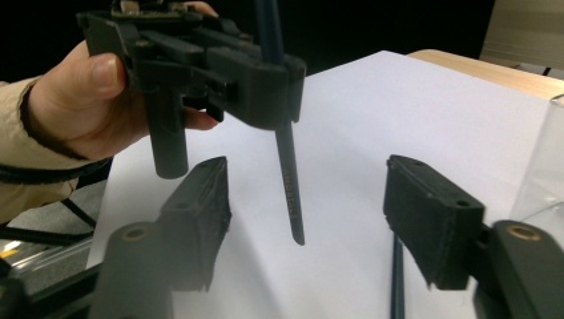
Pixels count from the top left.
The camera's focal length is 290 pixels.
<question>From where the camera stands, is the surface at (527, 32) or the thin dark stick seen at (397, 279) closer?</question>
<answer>The thin dark stick seen at (397, 279)</answer>
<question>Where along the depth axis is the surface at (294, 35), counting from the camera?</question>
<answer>106.7 centimetres</answer>
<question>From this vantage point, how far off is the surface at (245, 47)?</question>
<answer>14.4 centimetres</answer>
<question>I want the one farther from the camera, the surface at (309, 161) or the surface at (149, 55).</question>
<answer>The surface at (309, 161)</answer>
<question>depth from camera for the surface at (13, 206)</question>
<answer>23.7 centimetres</answer>
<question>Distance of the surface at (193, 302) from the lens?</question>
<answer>20.4 centimetres</answer>
